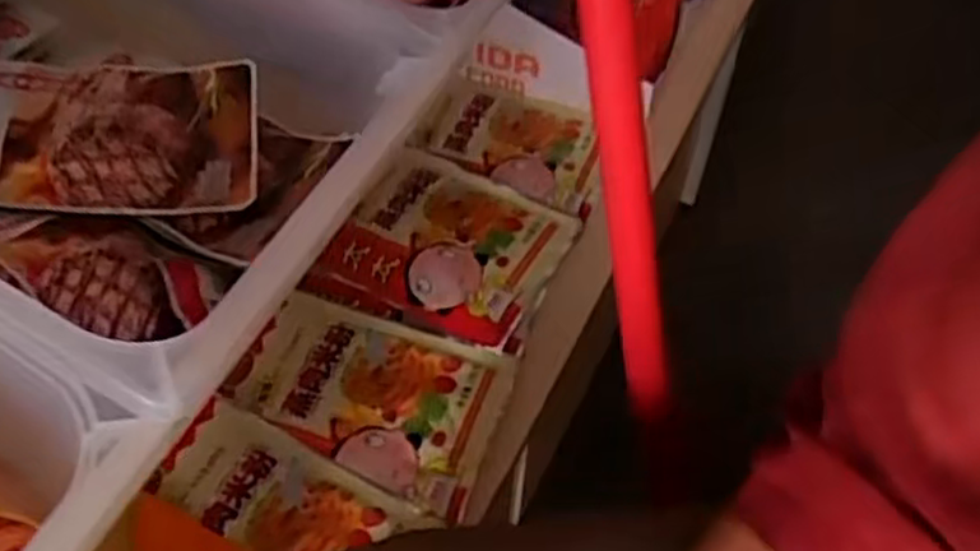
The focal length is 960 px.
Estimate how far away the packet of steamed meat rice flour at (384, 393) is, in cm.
63.9
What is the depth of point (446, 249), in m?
0.715
